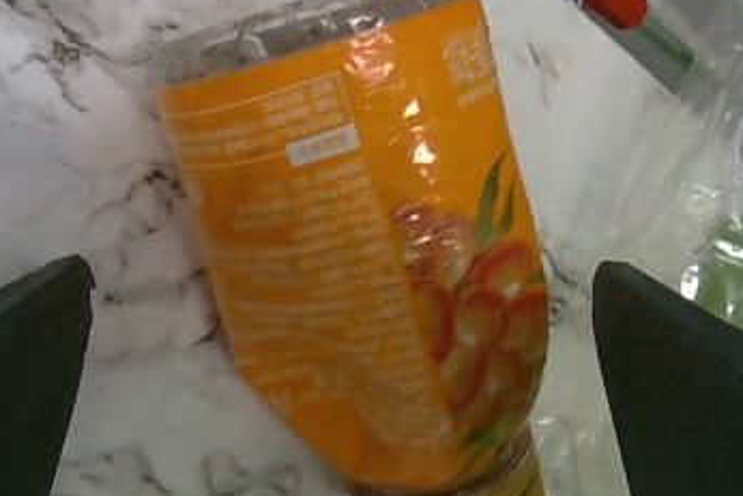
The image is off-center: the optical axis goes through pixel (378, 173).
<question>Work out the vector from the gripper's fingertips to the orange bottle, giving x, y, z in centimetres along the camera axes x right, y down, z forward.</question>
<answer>(0.1, -2.5, -1.8)</answer>
